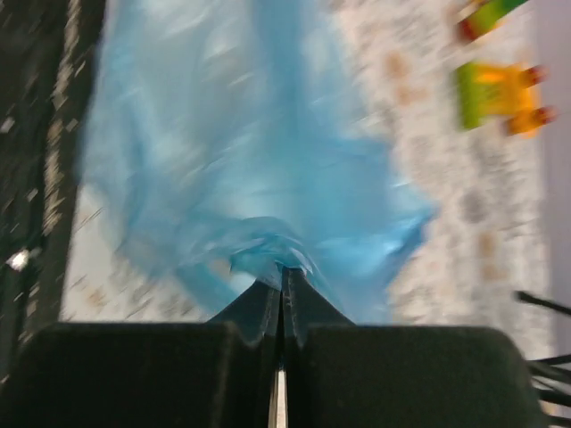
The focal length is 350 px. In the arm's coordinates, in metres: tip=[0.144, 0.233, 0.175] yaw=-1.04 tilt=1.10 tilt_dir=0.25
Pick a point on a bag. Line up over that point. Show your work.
Bag: pixel (235, 165)
Spot straight below the gripper: (188, 267)
Offset right in the picture ≈ 0.035 m
Offset up in the picture ≈ 0.091 m
Picture right, in the arm's axes = (cos(yaw), sin(yaw)) = (cos(-1.04), sin(-1.04)) = (0.506, -0.862)
Picture up, in the arm's axes = (-sin(yaw), cos(yaw)) = (0.862, 0.506)
Move = offset right × picture right + offset up × picture up = 0.035 × (0.506, -0.862) + 0.091 × (0.862, 0.506) = (0.096, 0.016) m
New position = tip + move = (0.144, 0.233) + (0.096, 0.016) = (0.240, 0.249) m
Length of the move = √(0.096² + 0.016²) = 0.097 m
Lined up to begin with (within 0.02 m)? 0.097 ≥ 0.02, so no
